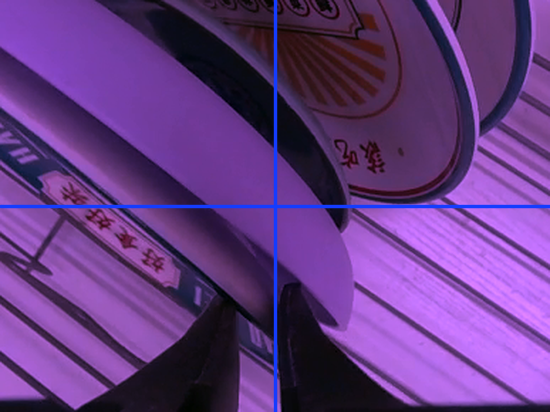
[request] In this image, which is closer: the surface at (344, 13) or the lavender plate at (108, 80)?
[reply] the lavender plate at (108, 80)
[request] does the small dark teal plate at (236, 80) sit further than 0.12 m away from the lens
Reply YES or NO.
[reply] YES
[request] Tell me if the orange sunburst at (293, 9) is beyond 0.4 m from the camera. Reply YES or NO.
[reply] NO
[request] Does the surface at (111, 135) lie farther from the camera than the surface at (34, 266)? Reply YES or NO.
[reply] NO
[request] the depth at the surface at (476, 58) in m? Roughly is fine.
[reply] 0.17 m
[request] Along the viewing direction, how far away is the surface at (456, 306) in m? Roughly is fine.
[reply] 0.29 m
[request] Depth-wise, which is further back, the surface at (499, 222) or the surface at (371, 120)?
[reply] the surface at (499, 222)
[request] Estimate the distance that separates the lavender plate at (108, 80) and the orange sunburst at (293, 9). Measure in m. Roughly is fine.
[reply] 0.09 m
